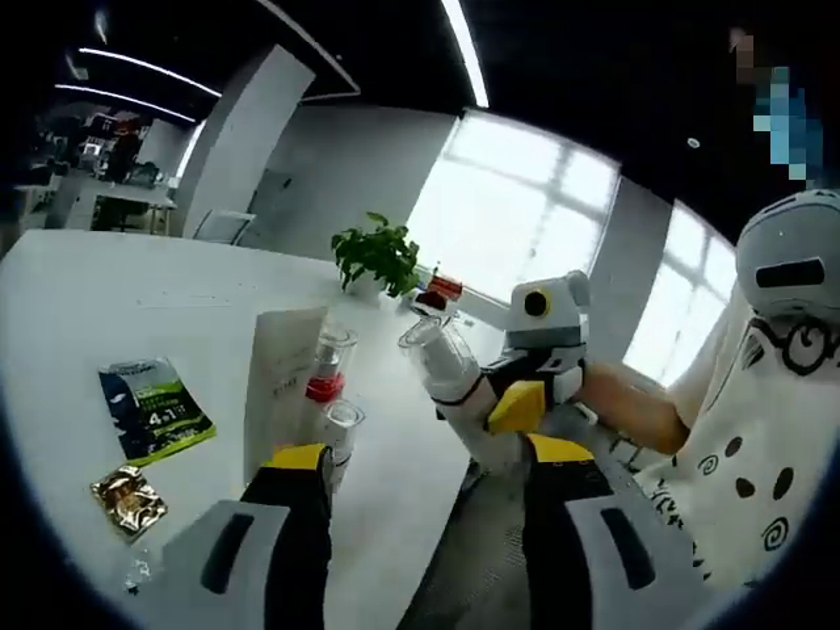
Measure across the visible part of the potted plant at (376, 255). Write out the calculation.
Actual span: about 33.7 cm
Edges: (335, 255), (416, 255)
Span in the image = 416 - 335 = 81 px
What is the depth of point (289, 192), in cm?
284.1
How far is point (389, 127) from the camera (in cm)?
256.1
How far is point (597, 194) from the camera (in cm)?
213.6
